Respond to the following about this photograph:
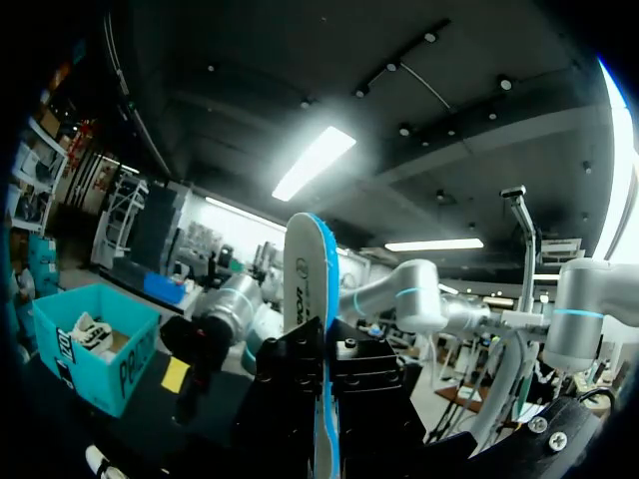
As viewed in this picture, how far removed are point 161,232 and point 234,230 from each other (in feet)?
11.315

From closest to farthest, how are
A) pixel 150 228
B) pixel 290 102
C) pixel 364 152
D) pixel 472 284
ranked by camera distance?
pixel 150 228
pixel 290 102
pixel 364 152
pixel 472 284

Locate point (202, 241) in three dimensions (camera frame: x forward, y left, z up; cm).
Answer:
(434.7, 288.0, 8.0)

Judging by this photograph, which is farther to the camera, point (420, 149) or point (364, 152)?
point (364, 152)

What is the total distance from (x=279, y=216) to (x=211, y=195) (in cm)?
171.6

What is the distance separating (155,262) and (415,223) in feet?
12.654

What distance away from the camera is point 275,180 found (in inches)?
142.78

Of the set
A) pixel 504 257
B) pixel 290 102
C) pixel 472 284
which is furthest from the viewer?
pixel 472 284

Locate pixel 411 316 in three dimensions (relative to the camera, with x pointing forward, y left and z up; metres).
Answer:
(0.451, -0.205, -0.169)

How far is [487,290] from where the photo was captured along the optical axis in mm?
4341

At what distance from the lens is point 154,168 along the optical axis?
3609 mm

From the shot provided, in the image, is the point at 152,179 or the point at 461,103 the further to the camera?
the point at 152,179

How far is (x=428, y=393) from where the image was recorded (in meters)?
2.164

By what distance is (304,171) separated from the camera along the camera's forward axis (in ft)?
7.685

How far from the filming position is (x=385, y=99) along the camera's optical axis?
1.641 meters

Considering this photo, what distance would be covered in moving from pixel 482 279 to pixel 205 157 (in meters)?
7.209

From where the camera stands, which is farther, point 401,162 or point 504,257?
point 504,257

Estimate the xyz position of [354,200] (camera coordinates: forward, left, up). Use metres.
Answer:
(3.441, -0.493, 0.754)

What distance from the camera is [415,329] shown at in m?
0.472

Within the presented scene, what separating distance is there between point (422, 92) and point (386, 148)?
93.2 cm

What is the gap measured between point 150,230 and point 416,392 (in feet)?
11.783

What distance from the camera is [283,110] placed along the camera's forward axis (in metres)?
2.068

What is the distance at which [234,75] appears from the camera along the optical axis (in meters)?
1.585
